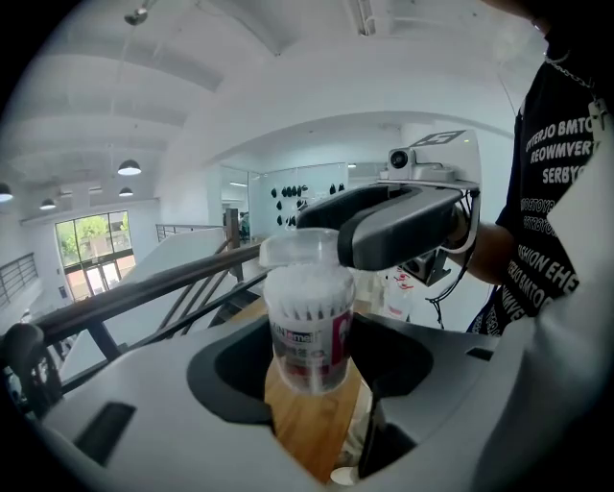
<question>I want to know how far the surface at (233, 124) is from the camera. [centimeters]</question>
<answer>158.9 centimeters</answer>
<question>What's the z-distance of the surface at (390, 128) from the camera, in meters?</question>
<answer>2.293 meters</answer>
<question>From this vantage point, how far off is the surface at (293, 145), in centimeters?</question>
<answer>318.3 centimeters</answer>
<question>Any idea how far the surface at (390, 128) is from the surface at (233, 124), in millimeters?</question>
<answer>2943 millimeters</answer>
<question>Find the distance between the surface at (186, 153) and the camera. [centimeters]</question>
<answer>230.5 centimeters</answer>
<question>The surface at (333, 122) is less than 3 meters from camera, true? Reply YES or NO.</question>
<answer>YES</answer>
